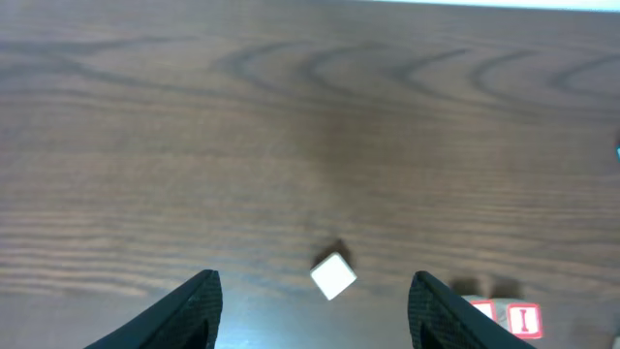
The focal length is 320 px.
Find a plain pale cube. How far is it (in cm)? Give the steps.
Pixel: (332, 274)
Edge pixels: (319, 286), (347, 264)
Span in the image = sqrt((347 - 319)^2 + (286 - 264)^2) = 36 px
Actual span ≈ 3.3 cm
Depth = focal length * actual span / span in the image = 320 * 3.3 / 36 = 29.3 cm
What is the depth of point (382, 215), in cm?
33.6
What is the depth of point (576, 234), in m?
0.342
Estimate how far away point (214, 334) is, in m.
0.093
